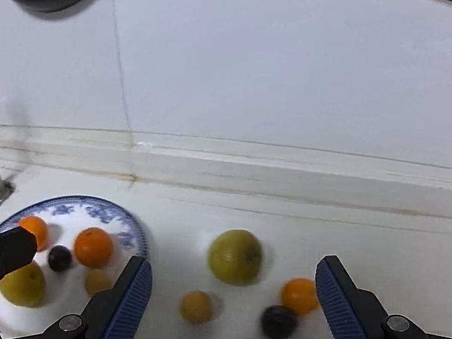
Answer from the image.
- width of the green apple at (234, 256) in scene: 4.8cm
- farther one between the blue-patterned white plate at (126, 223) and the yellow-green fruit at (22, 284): the blue-patterned white plate
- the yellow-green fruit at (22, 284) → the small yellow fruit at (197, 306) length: 15.6cm
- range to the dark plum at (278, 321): 21.7cm
